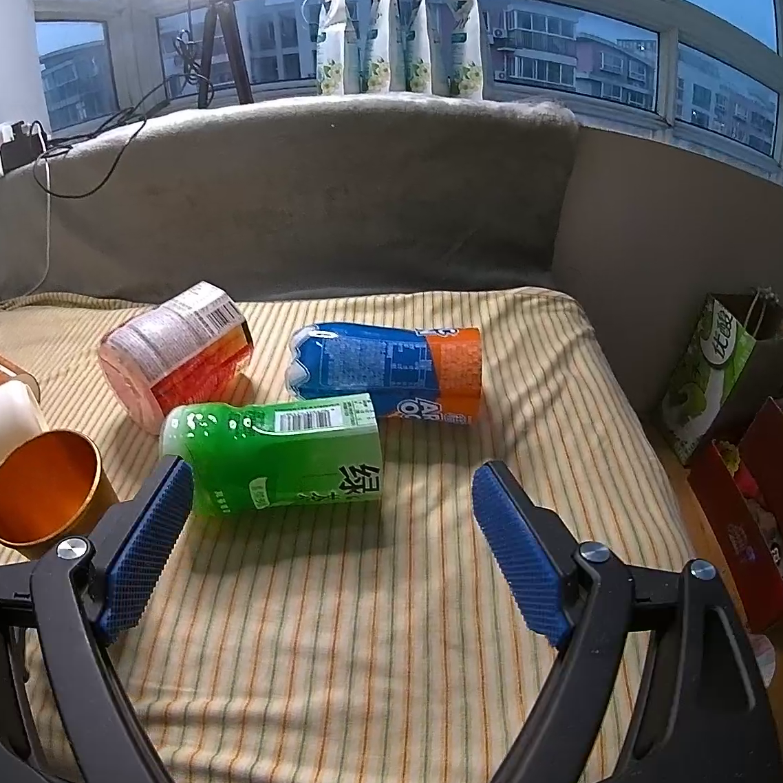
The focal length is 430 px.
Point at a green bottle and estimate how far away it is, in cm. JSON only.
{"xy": [252, 458], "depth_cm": 20.4}
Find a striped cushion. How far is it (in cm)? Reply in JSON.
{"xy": [347, 657], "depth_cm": 16.1}
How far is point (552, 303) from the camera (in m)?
0.369
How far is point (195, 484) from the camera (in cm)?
19.9
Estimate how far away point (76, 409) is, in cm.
31.6
